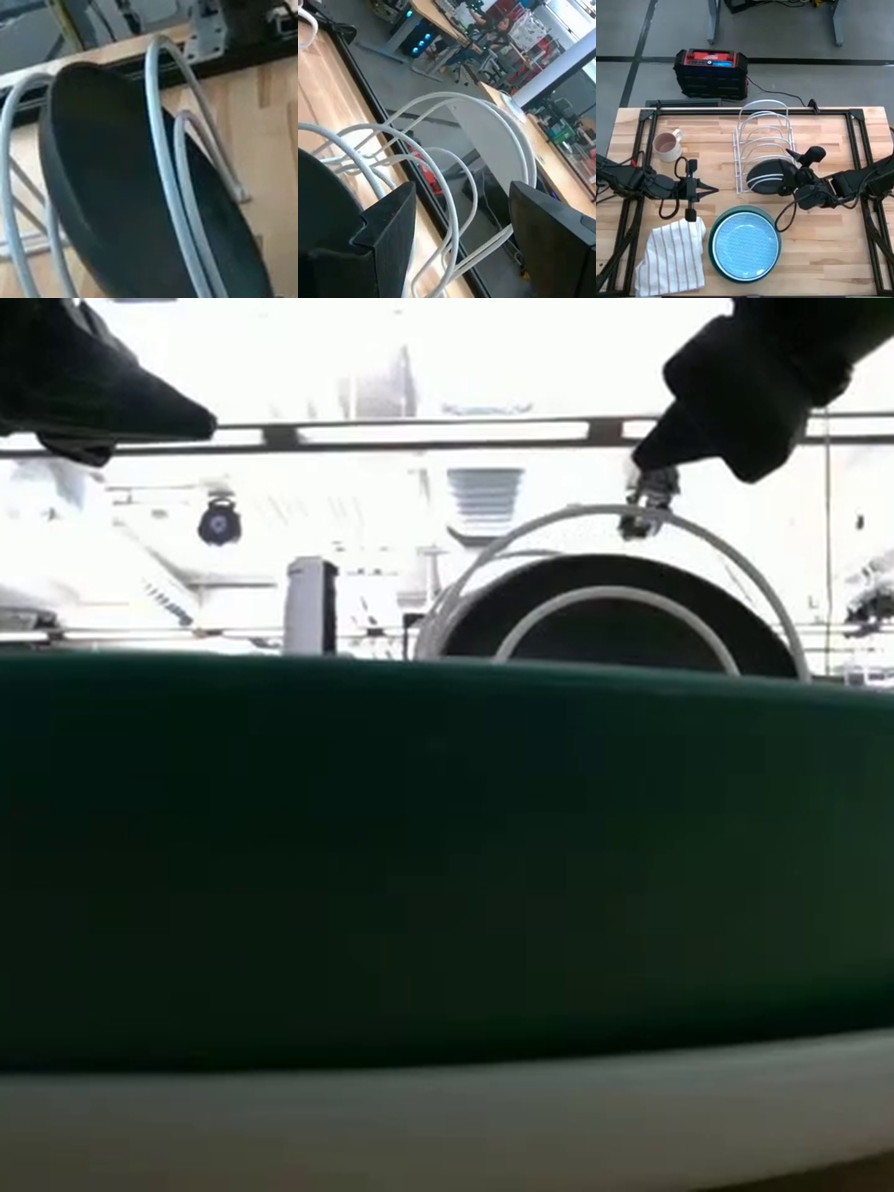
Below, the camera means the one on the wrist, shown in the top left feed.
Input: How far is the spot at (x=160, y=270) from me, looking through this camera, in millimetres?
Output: Close to 258 millimetres.
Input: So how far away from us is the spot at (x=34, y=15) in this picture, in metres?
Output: Estimated at 3.788 metres.
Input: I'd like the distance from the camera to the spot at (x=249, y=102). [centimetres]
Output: Estimated at 59.4 centimetres.
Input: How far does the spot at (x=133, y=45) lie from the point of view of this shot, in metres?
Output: Depth: 0.817 metres.
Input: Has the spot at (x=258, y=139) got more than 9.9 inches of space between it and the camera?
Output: yes
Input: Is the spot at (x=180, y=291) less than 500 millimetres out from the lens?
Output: yes
